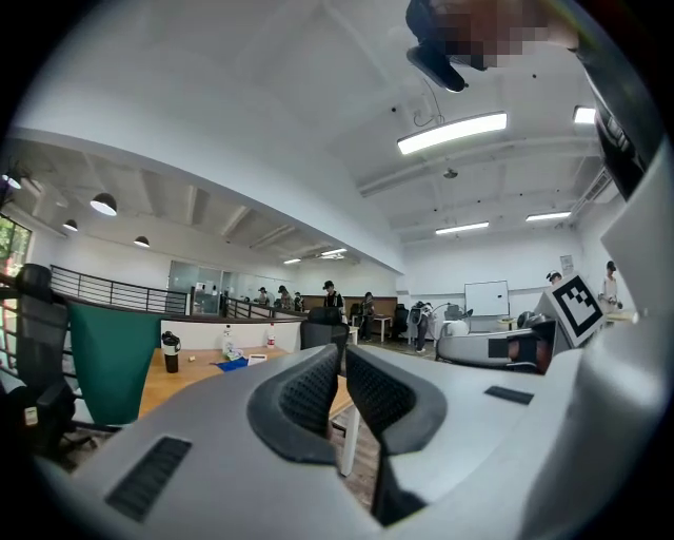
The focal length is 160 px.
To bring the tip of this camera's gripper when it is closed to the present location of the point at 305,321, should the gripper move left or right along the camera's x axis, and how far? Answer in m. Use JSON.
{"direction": "left", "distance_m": 0.321}

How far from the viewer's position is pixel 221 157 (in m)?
1.144

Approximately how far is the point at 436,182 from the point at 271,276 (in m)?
5.560

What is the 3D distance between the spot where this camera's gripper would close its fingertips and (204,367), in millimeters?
1090

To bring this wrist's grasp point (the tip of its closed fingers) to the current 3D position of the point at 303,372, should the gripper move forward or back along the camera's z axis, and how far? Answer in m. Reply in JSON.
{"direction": "back", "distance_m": 0.037}

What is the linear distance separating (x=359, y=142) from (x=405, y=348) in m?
4.568

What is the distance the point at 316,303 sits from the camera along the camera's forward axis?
5.243m

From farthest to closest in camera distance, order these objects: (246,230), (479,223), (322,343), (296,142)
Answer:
(246,230) → (479,223) → (296,142) → (322,343)

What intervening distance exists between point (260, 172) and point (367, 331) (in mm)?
4596

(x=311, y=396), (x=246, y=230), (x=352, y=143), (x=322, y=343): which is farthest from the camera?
(x=246, y=230)

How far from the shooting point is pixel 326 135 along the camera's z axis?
80.17 inches

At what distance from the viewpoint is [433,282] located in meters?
4.238

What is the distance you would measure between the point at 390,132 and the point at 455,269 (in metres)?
3.926

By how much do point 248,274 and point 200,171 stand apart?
16.068ft

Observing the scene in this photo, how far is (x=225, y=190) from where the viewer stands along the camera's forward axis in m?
1.221

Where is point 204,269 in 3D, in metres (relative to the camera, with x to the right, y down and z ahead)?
(-4.485, 0.062, 4.526)

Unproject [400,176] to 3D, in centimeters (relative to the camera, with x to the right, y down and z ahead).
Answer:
(117.8, -166.1, 254.8)

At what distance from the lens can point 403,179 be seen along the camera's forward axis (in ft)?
8.399

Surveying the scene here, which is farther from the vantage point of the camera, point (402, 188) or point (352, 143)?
point (402, 188)

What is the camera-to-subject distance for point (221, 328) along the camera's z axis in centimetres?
103.2

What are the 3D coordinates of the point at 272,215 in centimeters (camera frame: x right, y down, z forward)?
(-73.0, -59.6, 169.7)

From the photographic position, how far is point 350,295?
18.089ft

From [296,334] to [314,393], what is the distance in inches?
65.25

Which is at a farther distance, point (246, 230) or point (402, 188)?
point (246, 230)

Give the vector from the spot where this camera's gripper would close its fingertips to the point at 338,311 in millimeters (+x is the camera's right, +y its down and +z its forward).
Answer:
(16, 373, 1393)

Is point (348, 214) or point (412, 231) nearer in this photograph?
point (348, 214)

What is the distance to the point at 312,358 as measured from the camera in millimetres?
88
